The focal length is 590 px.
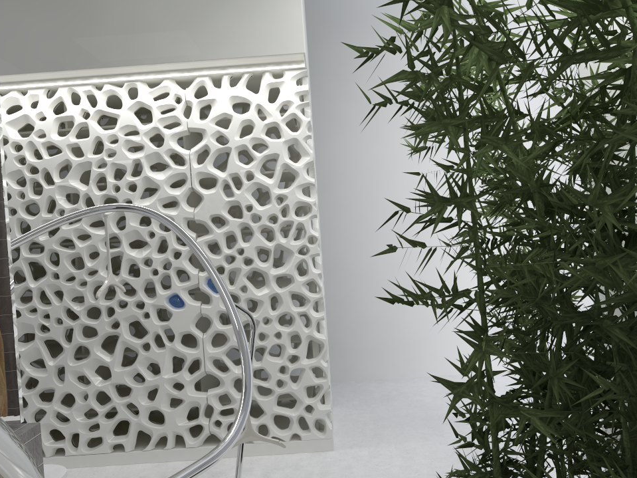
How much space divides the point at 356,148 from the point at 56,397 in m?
4.16

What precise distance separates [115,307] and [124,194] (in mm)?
923

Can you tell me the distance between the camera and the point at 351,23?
7.04 m

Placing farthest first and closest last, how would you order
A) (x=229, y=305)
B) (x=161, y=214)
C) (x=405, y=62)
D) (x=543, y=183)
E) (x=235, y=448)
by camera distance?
(x=405, y=62) > (x=235, y=448) > (x=161, y=214) > (x=229, y=305) > (x=543, y=183)

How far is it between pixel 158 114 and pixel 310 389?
106 inches

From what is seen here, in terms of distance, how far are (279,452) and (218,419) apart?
22.3 inches

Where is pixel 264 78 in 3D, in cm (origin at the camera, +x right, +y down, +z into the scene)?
(-44, -130, 479)

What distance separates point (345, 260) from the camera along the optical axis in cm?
704

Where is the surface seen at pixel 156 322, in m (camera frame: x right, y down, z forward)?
(-1.32, 0.68, 4.82)

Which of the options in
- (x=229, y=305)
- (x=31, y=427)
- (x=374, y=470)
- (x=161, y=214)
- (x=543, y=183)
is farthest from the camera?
(x=374, y=470)

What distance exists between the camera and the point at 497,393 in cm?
610

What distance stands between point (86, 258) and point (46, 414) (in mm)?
1323

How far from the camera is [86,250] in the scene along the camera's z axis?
4831mm

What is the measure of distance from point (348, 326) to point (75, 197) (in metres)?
3.43

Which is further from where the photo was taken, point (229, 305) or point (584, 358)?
point (229, 305)

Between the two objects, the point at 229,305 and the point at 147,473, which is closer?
the point at 229,305

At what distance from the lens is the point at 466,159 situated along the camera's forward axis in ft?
5.93

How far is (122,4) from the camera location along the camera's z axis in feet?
14.5

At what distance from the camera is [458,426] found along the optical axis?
5152mm

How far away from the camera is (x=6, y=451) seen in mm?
922

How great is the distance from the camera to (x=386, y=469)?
4.33 m

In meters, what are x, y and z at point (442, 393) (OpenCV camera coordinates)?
(1.32, 1.64, 6.25)

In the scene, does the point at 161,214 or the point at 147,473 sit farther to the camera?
the point at 147,473
